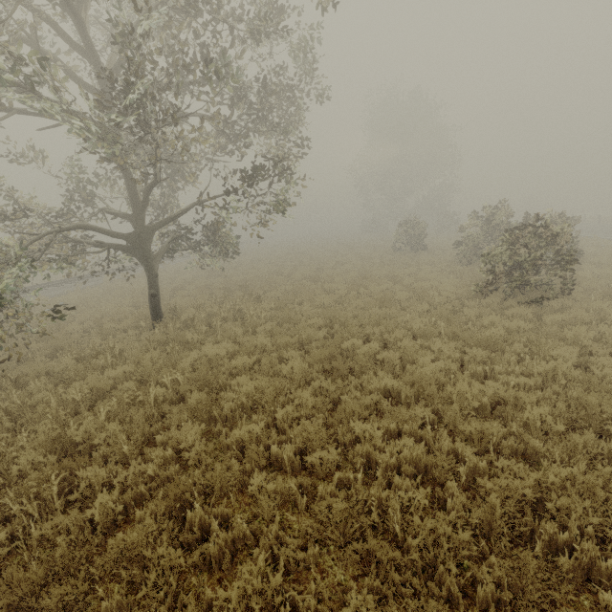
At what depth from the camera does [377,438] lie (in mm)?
4895

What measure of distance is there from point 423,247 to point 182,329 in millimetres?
19174

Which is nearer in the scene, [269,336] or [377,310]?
[269,336]

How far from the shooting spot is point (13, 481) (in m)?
4.46

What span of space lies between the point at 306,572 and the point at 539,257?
10.5m

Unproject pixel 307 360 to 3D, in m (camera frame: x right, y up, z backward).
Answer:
(0.04, -1.40, -7.79)

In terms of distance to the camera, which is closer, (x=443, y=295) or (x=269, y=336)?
(x=269, y=336)

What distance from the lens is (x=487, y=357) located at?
23.3 feet

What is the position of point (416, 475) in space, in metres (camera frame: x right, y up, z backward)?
(1.64, -2.52, -4.54)

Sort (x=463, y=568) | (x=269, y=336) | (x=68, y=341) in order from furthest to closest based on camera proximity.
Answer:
(x=68, y=341) > (x=269, y=336) > (x=463, y=568)

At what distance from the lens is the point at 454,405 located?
5.24m

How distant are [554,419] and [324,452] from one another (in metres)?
3.88

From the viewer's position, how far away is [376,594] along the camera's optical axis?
10.2ft

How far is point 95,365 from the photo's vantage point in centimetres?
837

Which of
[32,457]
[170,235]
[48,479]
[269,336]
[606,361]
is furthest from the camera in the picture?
[170,235]

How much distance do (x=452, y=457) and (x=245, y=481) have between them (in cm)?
315

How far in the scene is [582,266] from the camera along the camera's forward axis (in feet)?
47.8

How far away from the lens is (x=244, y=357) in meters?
7.54

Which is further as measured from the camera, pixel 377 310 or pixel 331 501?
pixel 377 310

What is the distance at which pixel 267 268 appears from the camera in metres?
23.7

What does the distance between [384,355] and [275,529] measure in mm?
4578

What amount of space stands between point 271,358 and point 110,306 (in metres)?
11.2

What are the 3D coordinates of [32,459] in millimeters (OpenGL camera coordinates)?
(-4407, -2469, -4922)
